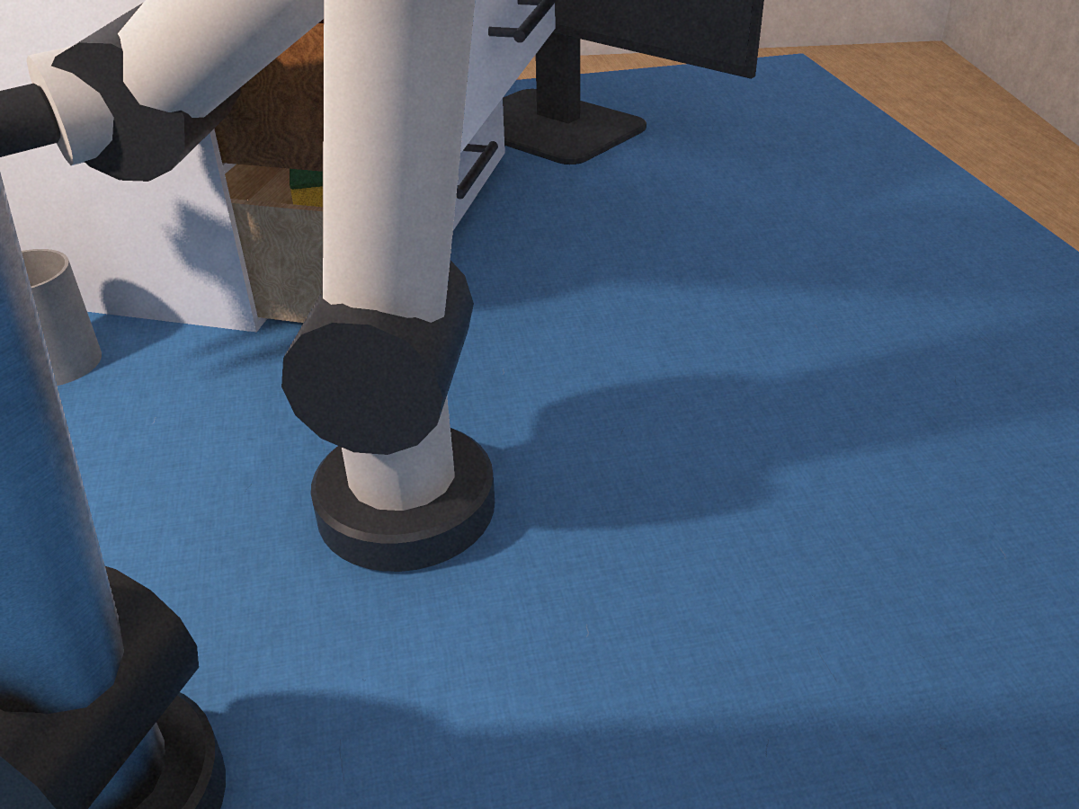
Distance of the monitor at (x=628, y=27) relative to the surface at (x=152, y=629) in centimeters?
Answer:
91.4
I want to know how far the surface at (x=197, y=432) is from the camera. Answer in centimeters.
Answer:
78.7
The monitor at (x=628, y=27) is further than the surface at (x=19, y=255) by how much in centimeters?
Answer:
81.5
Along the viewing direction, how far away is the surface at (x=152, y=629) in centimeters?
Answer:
46.7
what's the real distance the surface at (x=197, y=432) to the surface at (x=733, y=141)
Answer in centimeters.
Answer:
78.8
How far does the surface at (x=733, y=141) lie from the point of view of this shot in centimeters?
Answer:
124.6
